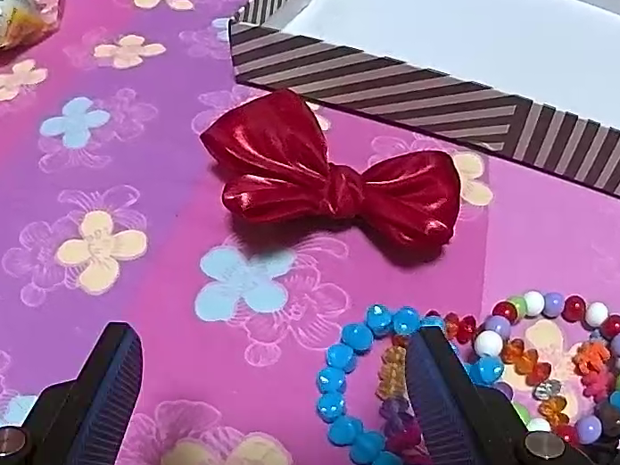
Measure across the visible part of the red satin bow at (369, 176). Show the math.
Real size ≈ 10.9 cm
Edges: (203, 145), (459, 193)
Apparent size = √((459 − 203)² + (193 − 145)²) = 260 px
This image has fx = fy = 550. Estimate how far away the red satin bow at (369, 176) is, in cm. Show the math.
Distance from the camera = focal length × real size ÷ apparent size = 550 × 10.9 ÷ 260 = 23.1 cm
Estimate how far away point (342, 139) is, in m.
0.260
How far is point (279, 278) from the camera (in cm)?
20.7
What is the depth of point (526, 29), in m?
0.330
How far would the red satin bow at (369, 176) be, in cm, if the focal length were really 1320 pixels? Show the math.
Distance from the camera = focal length × real size ÷ apparent size = 1320 × 10.9 ÷ 260 = 55.3 cm
